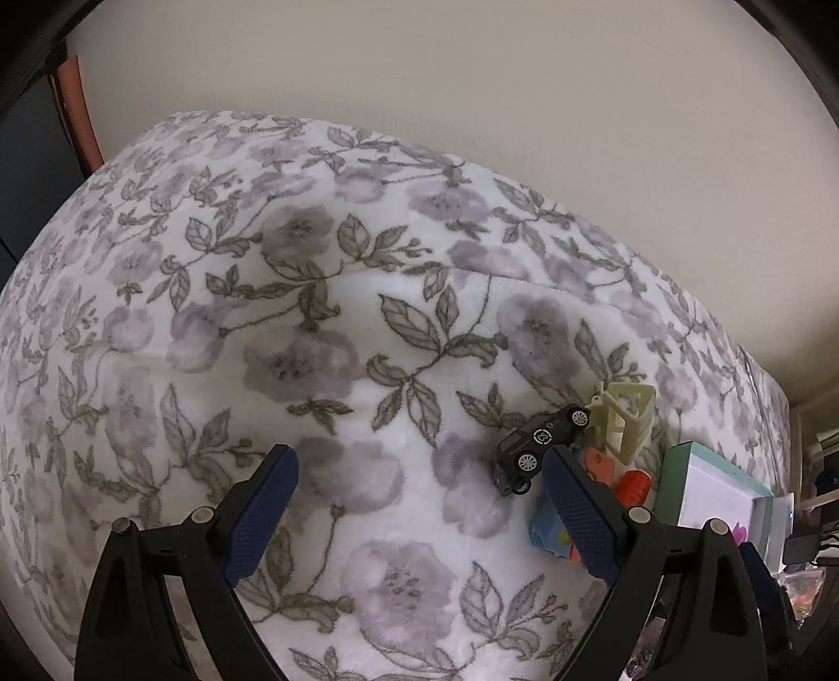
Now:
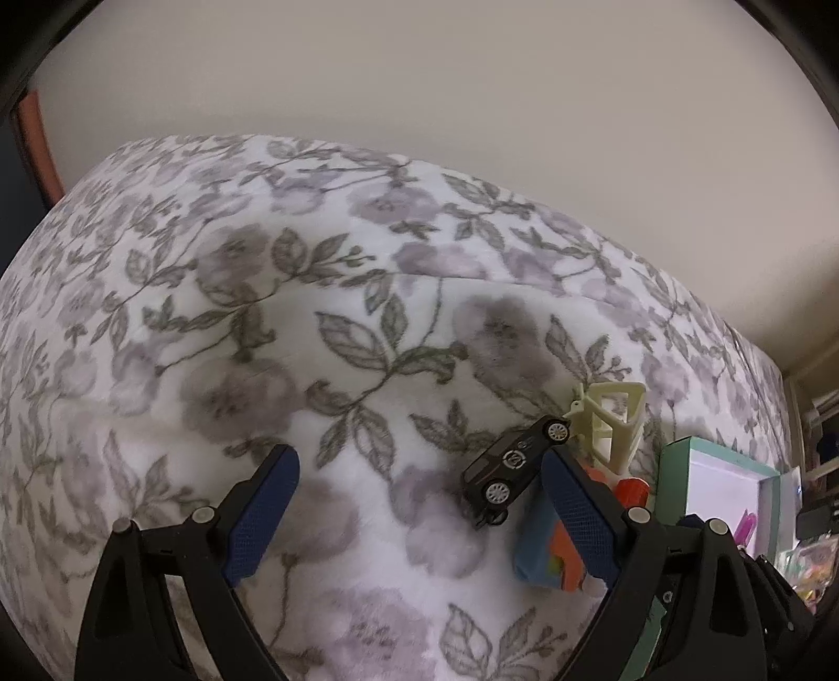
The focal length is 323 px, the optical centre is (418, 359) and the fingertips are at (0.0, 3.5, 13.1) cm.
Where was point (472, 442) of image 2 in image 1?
[506, 421]
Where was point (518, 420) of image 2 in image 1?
[546, 406]
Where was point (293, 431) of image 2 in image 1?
[353, 396]
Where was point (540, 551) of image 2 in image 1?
[554, 522]
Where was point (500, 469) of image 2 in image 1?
[530, 443]
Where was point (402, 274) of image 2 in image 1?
[456, 268]
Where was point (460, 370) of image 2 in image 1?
[501, 358]
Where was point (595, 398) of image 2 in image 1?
[613, 395]
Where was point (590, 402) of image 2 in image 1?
[609, 396]
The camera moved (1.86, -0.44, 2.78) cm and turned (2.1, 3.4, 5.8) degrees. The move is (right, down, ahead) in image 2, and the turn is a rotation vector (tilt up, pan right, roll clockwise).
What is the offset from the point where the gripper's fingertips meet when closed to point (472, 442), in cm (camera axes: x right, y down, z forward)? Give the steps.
Match in image 1: (506, 421)
Lens distortion: too large to triangulate
Estimated depth ≈ 17.1 cm
Right of the camera ≈ 3.0 cm
Down from the camera ≈ 4.5 cm
Offset = (right, down, depth) - fingertips = (3.0, 4.5, 17.1) - (0.0, 3.5, 13.1) = (3.0, 1.0, 4.0) cm
Is that point where the fingertips would close? no
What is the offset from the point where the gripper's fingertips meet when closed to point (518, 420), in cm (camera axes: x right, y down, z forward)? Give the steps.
Match in image 1: (546, 406)
Lens distortion: too large to triangulate
Estimated depth ≈ 18.1 cm
Right of the camera ≈ 5.9 cm
Down from the camera ≈ 3.6 cm
Offset = (right, down, depth) - fingertips = (5.9, 3.6, 18.1) - (0.0, 3.5, 13.1) = (5.9, 0.1, 5.0) cm
Is that point where the fingertips would close? no
